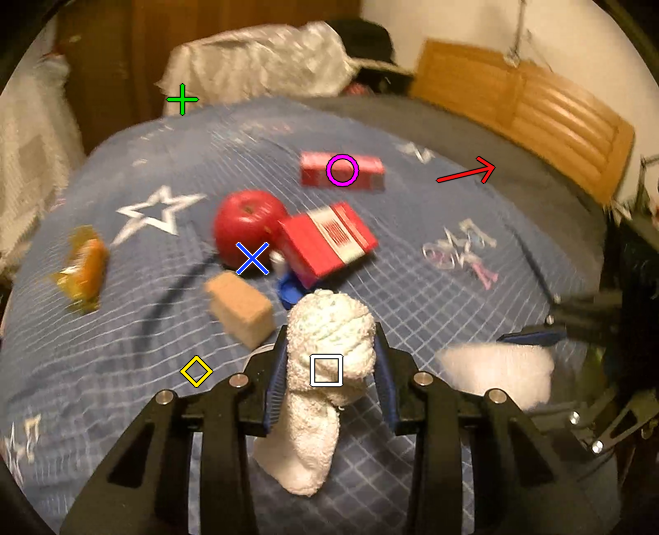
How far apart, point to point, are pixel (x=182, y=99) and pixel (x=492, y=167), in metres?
1.422 m
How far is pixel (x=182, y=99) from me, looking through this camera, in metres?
0.909 m
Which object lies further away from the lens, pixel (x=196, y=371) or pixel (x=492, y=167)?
pixel (x=492, y=167)
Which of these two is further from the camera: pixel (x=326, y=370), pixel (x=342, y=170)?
pixel (x=342, y=170)
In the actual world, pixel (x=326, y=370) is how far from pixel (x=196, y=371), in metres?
0.113 m
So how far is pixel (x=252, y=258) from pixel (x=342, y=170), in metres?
0.212 m
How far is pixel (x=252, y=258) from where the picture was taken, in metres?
0.217 m
